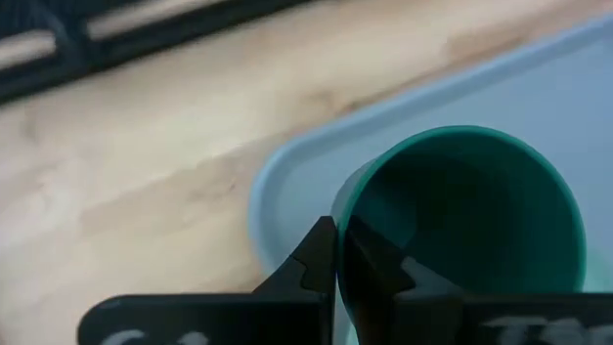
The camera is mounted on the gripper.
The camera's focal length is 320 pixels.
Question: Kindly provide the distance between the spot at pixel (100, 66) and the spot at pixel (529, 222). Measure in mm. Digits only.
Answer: 298

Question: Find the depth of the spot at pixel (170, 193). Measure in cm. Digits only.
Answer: 25.4

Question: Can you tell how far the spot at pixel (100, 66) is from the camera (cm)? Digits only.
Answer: 25.0

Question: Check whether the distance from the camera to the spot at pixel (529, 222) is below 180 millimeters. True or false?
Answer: true

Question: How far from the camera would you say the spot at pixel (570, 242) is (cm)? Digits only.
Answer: 10.2

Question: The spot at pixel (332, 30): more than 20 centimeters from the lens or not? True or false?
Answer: true

